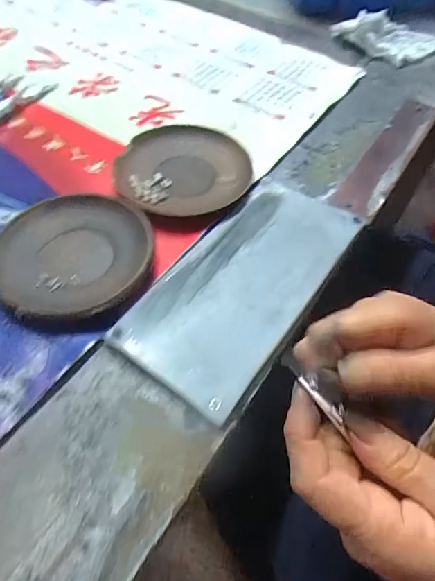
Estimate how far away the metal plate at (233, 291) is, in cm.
30.2
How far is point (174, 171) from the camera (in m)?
0.36
